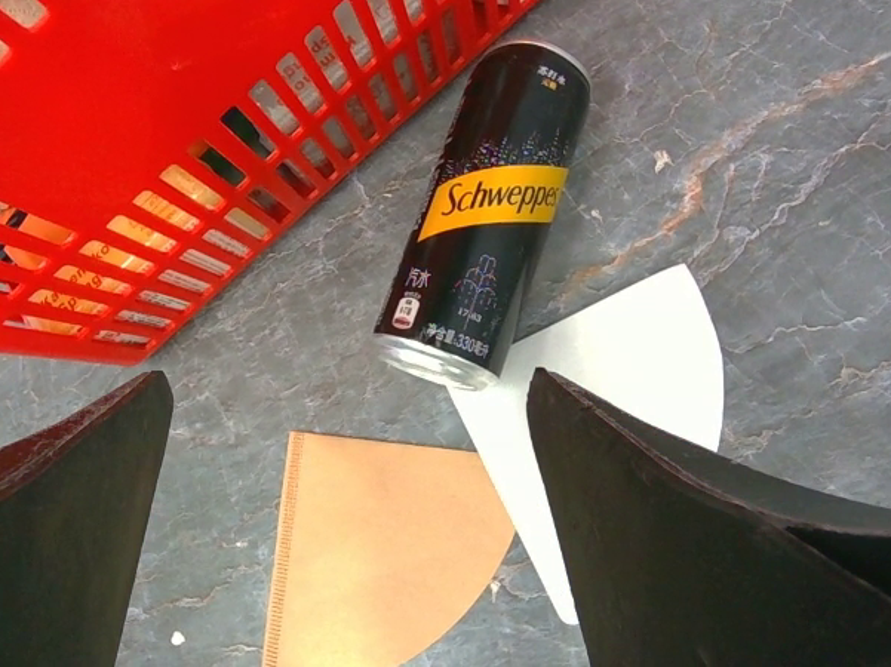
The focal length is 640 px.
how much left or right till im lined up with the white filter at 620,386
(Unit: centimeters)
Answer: 11.6 cm to the right
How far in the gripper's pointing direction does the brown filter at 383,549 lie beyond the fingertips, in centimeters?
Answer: approx. 1.9 cm
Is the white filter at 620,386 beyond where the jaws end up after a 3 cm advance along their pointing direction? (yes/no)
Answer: yes
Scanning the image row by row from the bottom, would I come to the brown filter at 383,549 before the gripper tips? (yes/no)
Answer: yes
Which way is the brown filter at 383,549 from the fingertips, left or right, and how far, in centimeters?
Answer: 1.4 cm to the right
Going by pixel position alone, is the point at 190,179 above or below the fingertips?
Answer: above
